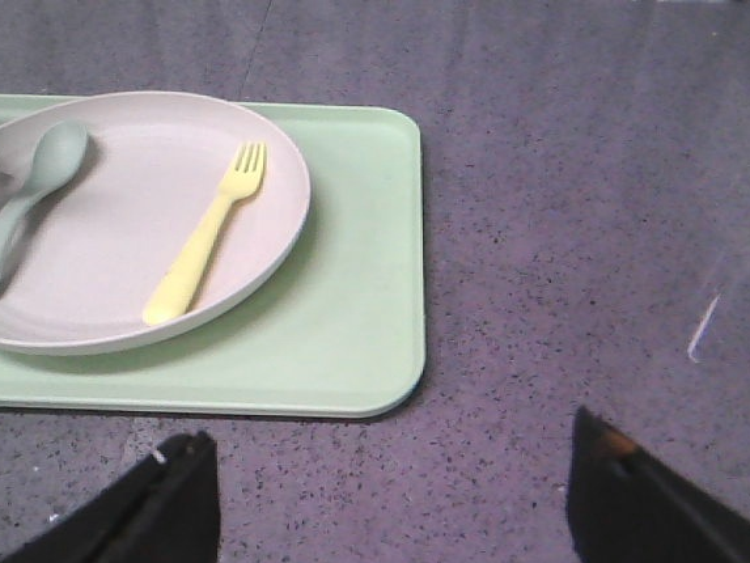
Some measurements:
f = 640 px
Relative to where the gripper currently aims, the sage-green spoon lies 21 centimetres to the left and 1 centimetre up.
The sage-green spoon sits 42 centimetres from the camera.
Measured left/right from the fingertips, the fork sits 11 centimetres to the left.
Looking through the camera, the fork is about 35 centimetres away.
